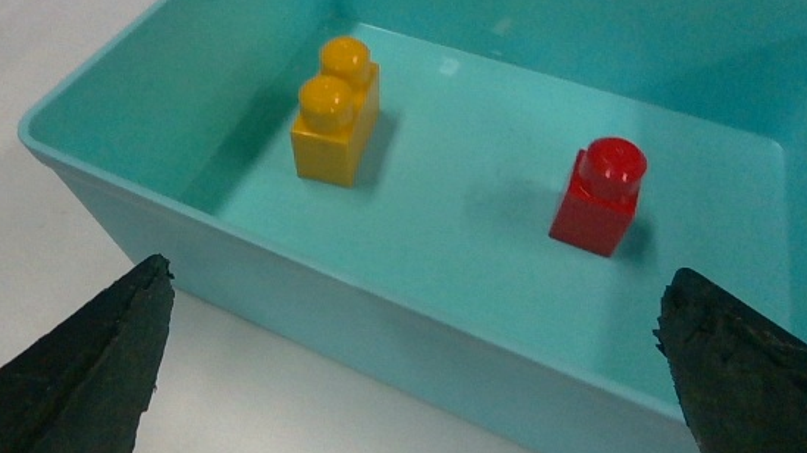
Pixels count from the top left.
In 3D, how far are the fingertips from the red block at (597, 196) (millimetres)? A rough figure will do. Digits only.

186

Shift needed to aim at the blue box at (368, 289), excluding any forward motion (millimetres)? A rough figure will do. Digits only. Use signs: + is right and up.

(-9, -47)

The blue box at (368, 289): still ahead of the fingertips after they advance 20 mm in the direction they face?

yes

From the fingertips, how far forward (along the gripper axis) is the yellow two-stud brick at (337, 112) (millimetres)? A rough figure will do. Digits only.

171

How far apart sideways are the gripper tips and the yellow two-stud brick at (337, 112), and in what direction (millimetres)? A rough figure will do. Digits only. Use signs: + is right.

-25

